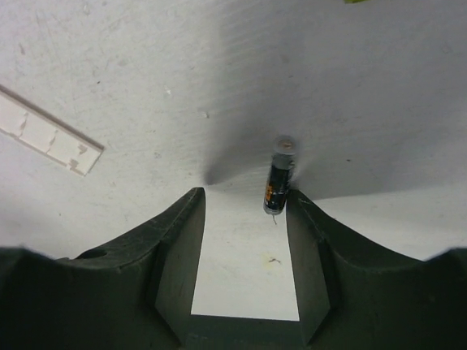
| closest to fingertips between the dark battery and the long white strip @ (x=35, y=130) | The dark battery. |
